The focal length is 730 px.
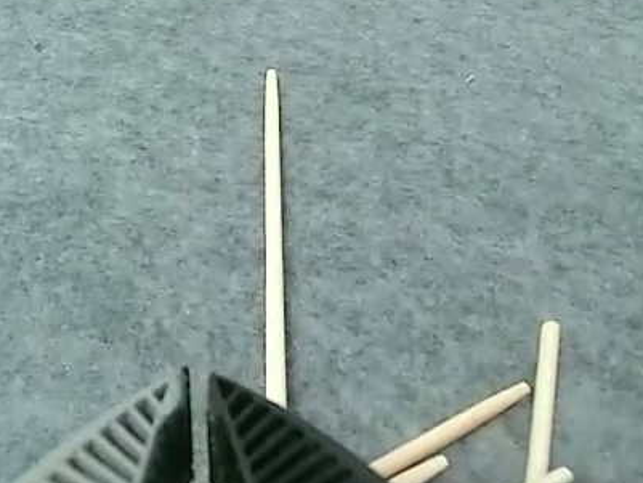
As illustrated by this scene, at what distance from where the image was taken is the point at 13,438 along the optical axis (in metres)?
0.196

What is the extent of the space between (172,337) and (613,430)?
5.29 inches

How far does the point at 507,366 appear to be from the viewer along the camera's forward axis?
235mm

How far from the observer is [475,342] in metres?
0.240

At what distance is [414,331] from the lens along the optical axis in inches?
9.42

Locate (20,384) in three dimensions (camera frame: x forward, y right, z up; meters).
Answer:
(0.206, -0.088, -0.042)

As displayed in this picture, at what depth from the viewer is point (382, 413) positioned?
218 millimetres

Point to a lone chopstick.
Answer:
(271, 228)

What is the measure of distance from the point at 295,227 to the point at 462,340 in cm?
6.9

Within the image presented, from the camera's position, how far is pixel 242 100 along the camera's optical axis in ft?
0.977

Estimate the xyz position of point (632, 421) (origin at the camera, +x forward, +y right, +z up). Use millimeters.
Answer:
(228, 92, -54)

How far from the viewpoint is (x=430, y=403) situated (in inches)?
8.78

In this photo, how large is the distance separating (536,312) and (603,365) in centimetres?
2.6

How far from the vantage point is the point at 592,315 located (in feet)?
0.829
